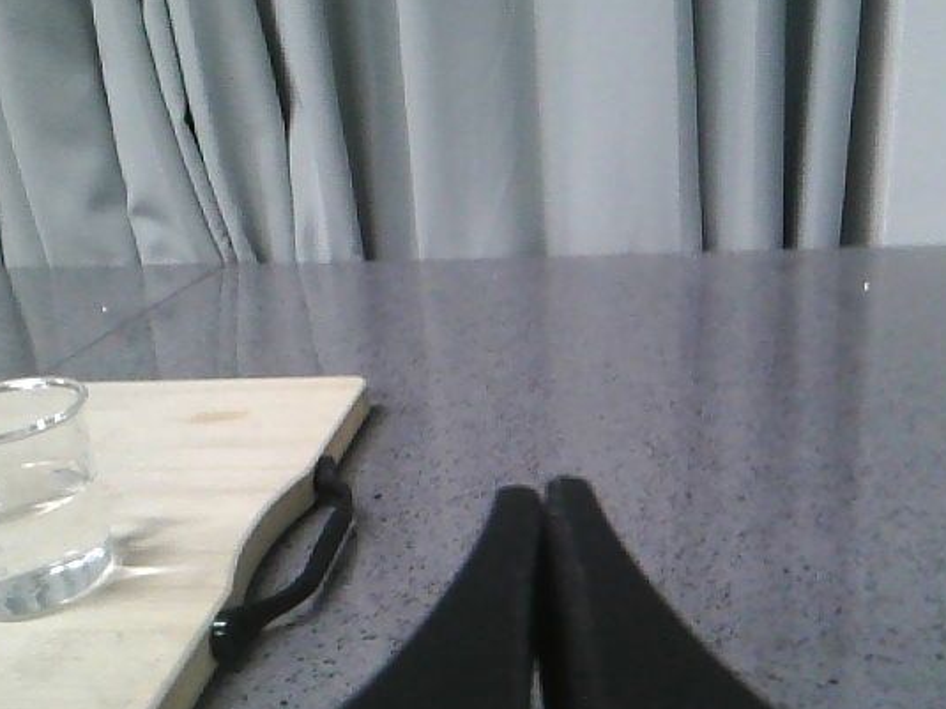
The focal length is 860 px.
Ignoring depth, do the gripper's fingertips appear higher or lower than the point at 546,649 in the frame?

Higher.

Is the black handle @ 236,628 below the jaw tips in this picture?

Yes.

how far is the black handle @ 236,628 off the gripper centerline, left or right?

Left by 9.4 cm.

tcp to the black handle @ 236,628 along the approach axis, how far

11.6 cm.

